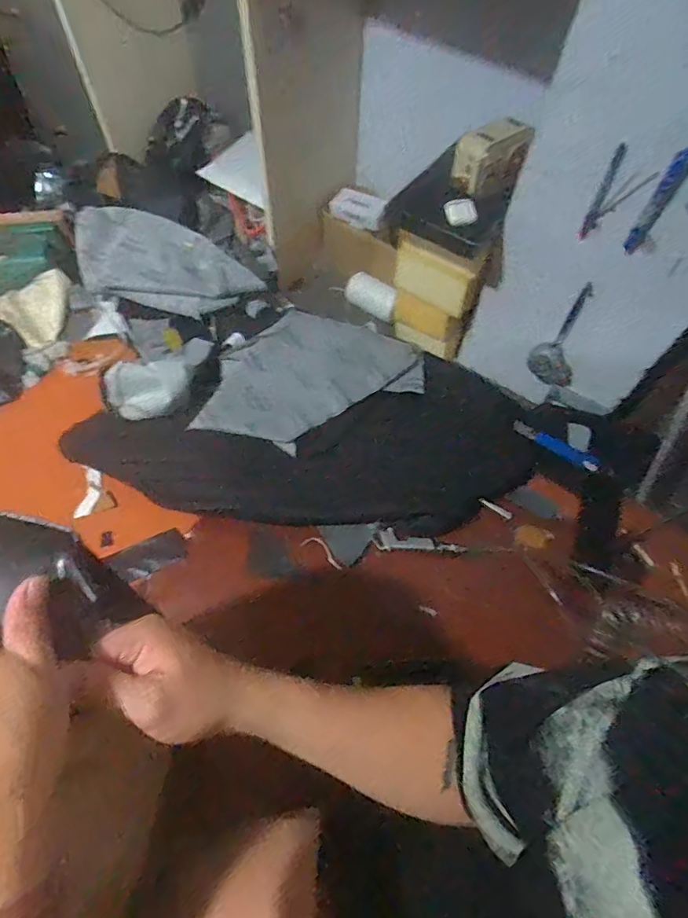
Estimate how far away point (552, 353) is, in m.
0.84
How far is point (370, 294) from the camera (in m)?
1.05
